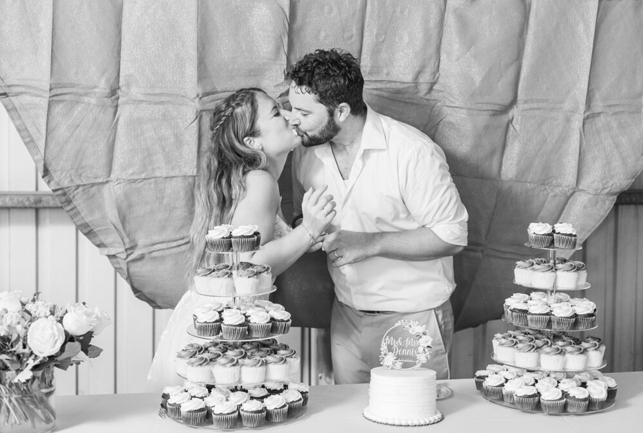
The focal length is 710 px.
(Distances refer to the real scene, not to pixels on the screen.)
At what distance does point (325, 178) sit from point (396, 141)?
0.30 metres

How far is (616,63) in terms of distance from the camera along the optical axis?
2.79 meters

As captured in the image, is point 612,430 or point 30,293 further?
point 30,293

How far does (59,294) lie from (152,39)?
1100 millimetres

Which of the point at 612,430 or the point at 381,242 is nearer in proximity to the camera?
the point at 612,430

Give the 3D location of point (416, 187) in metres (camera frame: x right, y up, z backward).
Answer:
(0.33, 0.10, -2.46)

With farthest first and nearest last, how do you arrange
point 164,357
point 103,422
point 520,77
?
point 520,77, point 164,357, point 103,422

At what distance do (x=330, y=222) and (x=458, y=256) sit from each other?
2.30ft

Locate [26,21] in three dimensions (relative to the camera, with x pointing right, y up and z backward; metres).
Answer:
(-1.03, 0.68, -2.48)

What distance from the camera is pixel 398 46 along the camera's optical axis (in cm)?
271

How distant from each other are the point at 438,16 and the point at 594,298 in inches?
61.0

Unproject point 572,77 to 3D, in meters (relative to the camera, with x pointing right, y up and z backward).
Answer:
(0.99, 0.55, -2.78)

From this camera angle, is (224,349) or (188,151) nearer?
(224,349)

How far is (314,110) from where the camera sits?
2475 millimetres

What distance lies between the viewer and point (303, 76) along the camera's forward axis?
97.0 inches

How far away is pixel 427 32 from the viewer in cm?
271

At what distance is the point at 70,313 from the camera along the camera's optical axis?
1.73 m

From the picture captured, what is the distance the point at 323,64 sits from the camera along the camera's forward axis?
2434 millimetres

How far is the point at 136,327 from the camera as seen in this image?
2960 millimetres

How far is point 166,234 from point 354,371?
869mm

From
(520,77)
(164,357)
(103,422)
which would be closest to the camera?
(103,422)

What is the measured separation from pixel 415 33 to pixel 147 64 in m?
1.01

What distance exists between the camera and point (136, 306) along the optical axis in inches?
116
